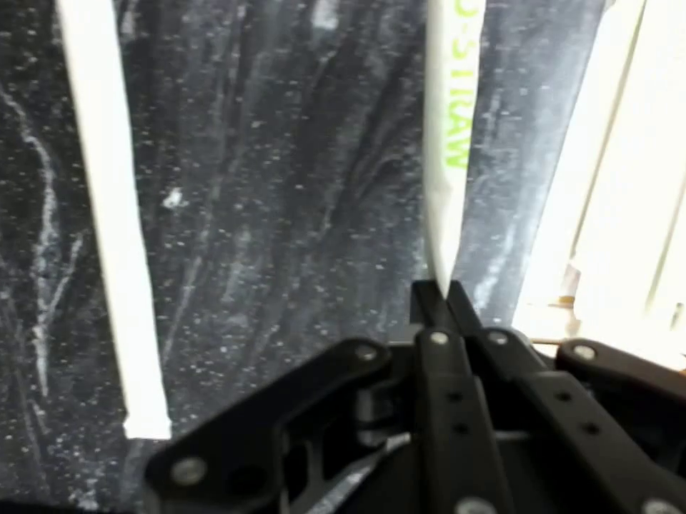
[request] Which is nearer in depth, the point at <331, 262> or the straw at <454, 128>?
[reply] The straw at <454, 128>.
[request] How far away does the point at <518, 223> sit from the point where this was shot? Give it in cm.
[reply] 22.3 cm.
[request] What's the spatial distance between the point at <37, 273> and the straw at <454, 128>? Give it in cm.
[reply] 19.5 cm.
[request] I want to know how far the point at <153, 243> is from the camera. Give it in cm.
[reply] 22.9 cm.
